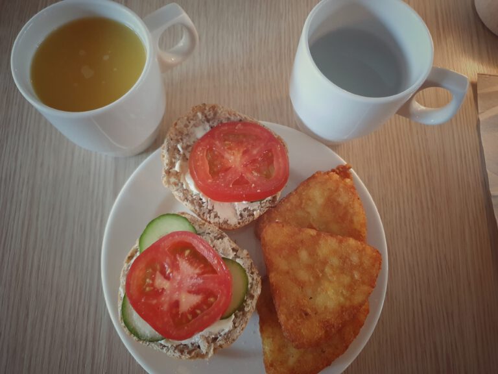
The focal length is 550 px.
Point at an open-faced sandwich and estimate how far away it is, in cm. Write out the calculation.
Position in the image: (187, 287)
Edge pixels: (165, 214), (207, 357)
Span in pixels = sqrt((207 - 165)^2 + (357 - 214)^2) = 149 px
Physical span: about 10.1 cm
Distance = focal length * physical span / span in pixels = 550 * 10.1 / 149 = 37.3 cm
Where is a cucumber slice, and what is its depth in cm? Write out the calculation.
Position in the image: (163, 228)
Edge pixels: (138, 240), (186, 219)
Span in pixels = sqrt((186 - 138)^2 + (240 - 219)^2) = 52 px
Physical span: about 3.7 cm
Distance = focal length * physical span / span in pixels = 550 * 3.7 / 52 = 39.1 cm
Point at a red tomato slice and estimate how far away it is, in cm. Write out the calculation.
Position in the image: (179, 286)
Edge pixels: (175, 231), (184, 339)
Span in pixels = sqrt((184 - 175)^2 + (339 - 231)^2) = 108 px
Physical span: about 7.2 cm
Distance = focal length * physical span / span in pixels = 550 * 7.2 / 108 = 36.7 cm
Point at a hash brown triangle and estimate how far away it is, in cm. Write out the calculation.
Position in the image: (317, 279)
Edge pixels: (294, 226), (336, 330)
Span in pixels = sqrt((336 - 294)^2 + (330 - 226)^2) = 112 px
Physical span: about 8.1 cm
Distance = focal length * physical span / span in pixels = 550 * 8.1 / 112 = 39.8 cm
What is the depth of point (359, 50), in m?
0.416
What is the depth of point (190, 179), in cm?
40.2
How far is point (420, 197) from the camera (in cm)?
46.6
